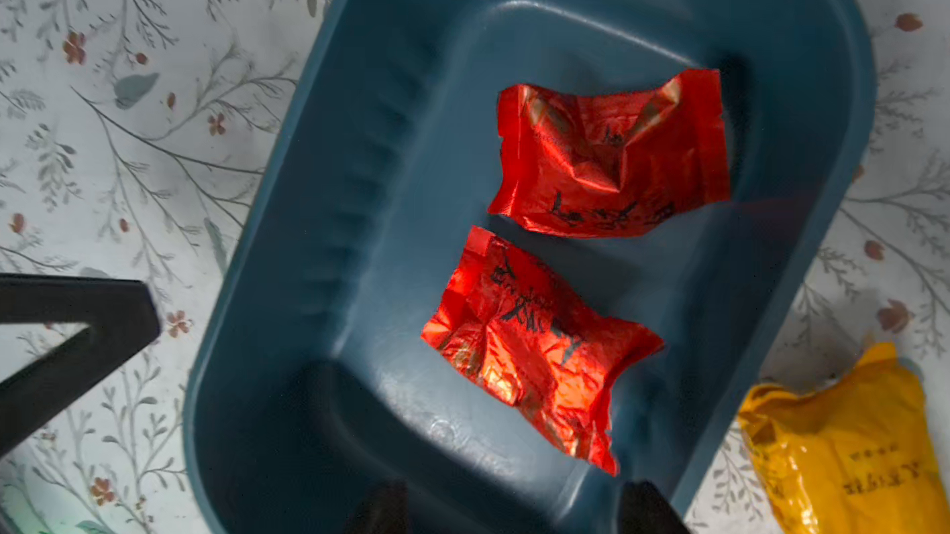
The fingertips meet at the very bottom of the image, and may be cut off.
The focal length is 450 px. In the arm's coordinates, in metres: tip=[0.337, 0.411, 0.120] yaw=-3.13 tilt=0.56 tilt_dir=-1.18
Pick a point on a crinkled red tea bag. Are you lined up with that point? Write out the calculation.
Crinkled red tea bag: at (614, 162)
Where the gripper would land: (560, 413)
Gap right in the picture ≈ 0.019 m
Gap up in the picture ≈ 0.083 m
Picture right, in the arm's axes = (cos(yaw), sin(yaw)) = (cos(-3.13), sin(-3.13)) = (-1.000, -0.012)
Picture up, in the arm's axes = (-sin(yaw), cos(yaw)) = (0.012, -1.000)
Move = gap right × picture right + gap up × picture up = 0.019 × (-1.000, -0.012) + 0.083 × (0.012, -1.000) = (-0.018, -0.083) m
New position = tip + move = (0.337, 0.411) + (-0.018, -0.083) = (0.319, 0.328) m
Distance to move = √((-0.018)² + (-0.083)²) = 0.085 m
Lined up (within 0.02 m)? 0.085 ≥ 0.02, so no
